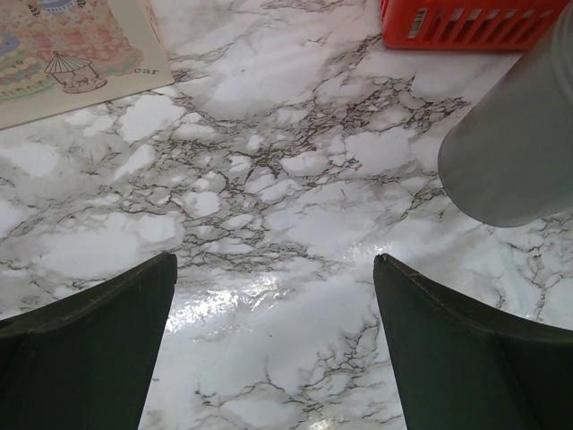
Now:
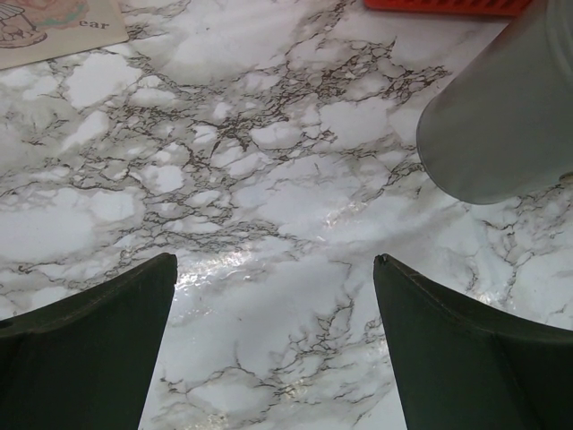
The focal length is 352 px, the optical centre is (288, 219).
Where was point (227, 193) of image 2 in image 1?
[260, 216]
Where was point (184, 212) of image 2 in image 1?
[220, 234]
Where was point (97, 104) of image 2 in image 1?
[145, 138]
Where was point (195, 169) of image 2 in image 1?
[230, 195]
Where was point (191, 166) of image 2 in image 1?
[226, 192]
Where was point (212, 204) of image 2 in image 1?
[246, 227]
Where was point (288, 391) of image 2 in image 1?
[317, 408]
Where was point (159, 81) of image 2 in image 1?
[200, 118]
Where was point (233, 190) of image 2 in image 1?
[265, 214]
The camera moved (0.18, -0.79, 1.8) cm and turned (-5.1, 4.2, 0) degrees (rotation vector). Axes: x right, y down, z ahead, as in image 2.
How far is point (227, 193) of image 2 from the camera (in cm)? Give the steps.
In image 1: (260, 216)
Lens distortion: small
Without the rotation = (260, 216) rotated by (5.1, -4.2, 0) degrees = (234, 184)
Shift in y = 184 - 193 = -9 px, too small to triangulate
Estimated depth ~ 27.1 cm
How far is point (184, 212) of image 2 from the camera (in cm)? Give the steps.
In image 1: (220, 234)
Lens distortion: small
Without the rotation = (220, 234) rotated by (5.1, -4.2, 0) degrees = (193, 203)
Shift in x = 193 - 184 = 9 px, too small to triangulate
Estimated depth ~ 26.5 cm
